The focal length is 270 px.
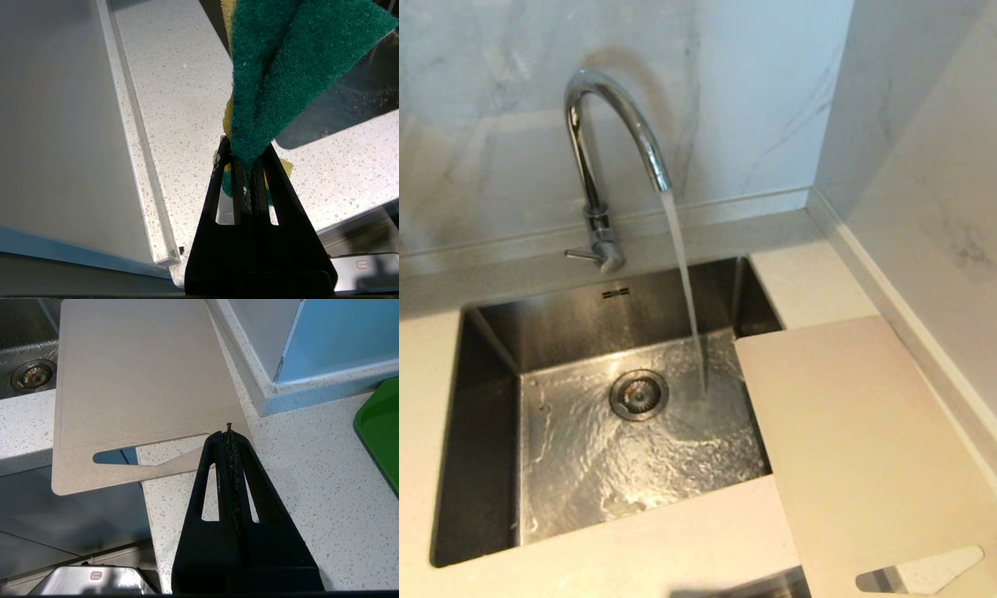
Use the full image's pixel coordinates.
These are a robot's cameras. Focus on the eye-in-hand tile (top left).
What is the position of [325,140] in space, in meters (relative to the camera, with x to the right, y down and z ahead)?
(0.163, -0.012, 0.338)

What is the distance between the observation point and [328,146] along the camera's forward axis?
13.09 inches

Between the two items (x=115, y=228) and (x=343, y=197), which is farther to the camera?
(x=343, y=197)

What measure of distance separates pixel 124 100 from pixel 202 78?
0.128m

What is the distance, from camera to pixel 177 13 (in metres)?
0.503

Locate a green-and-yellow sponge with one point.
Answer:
(286, 62)

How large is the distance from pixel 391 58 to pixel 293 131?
1.114ft

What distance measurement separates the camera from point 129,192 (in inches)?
10.72

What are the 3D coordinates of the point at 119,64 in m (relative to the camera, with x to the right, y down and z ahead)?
(-0.114, -0.121, 0.399)

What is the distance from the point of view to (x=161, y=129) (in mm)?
392

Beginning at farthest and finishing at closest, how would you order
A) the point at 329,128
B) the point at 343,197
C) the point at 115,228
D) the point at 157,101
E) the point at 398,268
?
the point at 398,268 → the point at 329,128 → the point at 157,101 → the point at 343,197 → the point at 115,228

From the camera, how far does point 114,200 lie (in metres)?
0.227

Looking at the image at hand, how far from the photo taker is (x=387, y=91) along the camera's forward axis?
0.608 metres

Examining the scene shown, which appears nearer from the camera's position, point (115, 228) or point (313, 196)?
point (115, 228)

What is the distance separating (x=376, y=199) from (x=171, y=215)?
239 mm

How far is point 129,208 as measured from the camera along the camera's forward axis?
0.254 metres

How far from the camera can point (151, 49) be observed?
18.31 inches

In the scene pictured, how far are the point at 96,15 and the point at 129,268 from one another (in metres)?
0.375
